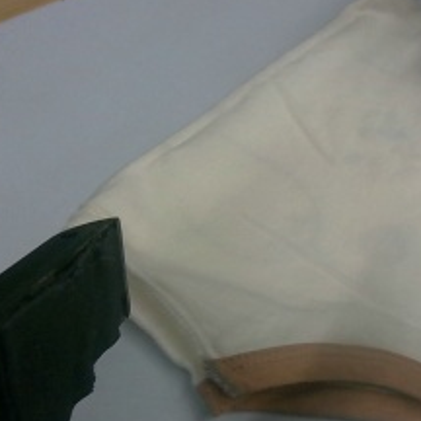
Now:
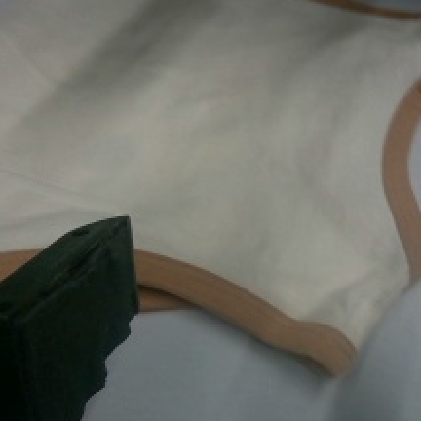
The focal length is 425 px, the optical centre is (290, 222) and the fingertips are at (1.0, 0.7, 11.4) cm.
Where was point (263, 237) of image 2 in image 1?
out of view
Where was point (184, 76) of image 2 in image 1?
out of view
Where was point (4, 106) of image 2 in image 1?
[284, 169]
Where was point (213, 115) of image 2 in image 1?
out of view
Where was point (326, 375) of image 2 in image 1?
out of view
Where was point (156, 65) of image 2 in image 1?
[417, 159]
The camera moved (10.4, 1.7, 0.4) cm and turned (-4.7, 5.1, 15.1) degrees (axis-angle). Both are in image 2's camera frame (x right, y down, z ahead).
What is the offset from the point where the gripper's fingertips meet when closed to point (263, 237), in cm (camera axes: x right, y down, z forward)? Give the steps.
Match in image 1: out of view, so can't triangulate
Estimated depth ≈ 16.6 cm
Right of the camera = (x - centre x) * depth / focal length = (263 - 290) * 16.6 / 425 = -1.1 cm
Down from the camera = (y - centre y) * depth / focal length = (237 - 222) * 16.6 / 425 = 0.6 cm
Offset = (right, down, depth) - fingertips = (-1.1, 0.6, 16.6) - (1.0, 0.7, 11.4) = (-2.1, -0.1, 5.2) cm
Between the fingers? no
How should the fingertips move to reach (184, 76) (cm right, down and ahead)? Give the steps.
Match in image 1: out of view, so can't triangulate
Estimated depth ≈ 21.5 cm
Right of the camera = (x - centre x) * depth / focal length = (184 - 290) * 21.5 / 425 = -5.4 cm
Down from the camera = (y - centre y) * depth / focal length = (76 - 222) * 21.5 / 425 = -7.4 cm
Offset = (right, down, depth) - fingertips = (-5.4, -7.4, 21.5) - (1.0, 0.7, 11.4) = (-6.4, -8.1, 10.1) cm
Between the fingers? no
